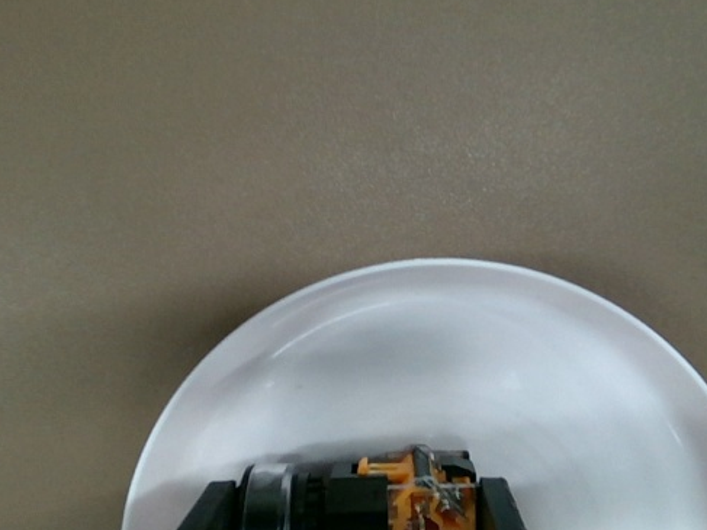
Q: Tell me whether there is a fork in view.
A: No, there is no fork in view.
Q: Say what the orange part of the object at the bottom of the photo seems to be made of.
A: Plastic, by the look of it.
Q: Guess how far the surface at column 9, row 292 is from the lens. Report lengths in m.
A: About 0.183 m
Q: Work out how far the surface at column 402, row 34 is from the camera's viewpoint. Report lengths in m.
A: About 0.171 m
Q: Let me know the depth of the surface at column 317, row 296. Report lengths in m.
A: About 0.161 m
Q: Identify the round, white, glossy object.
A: It is a plate.
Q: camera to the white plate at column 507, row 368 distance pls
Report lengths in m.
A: About 0.166 m
